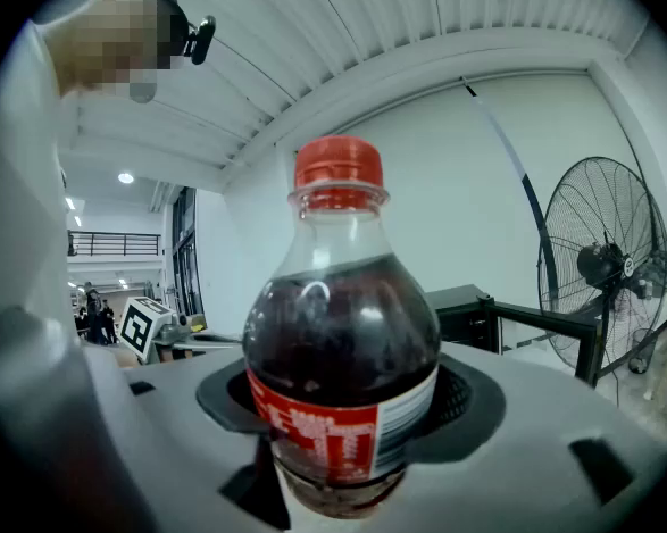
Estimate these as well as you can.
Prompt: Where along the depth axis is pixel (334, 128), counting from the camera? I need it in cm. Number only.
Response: 141.5

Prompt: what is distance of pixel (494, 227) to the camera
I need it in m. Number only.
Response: 0.861

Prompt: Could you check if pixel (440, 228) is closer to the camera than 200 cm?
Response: Yes.

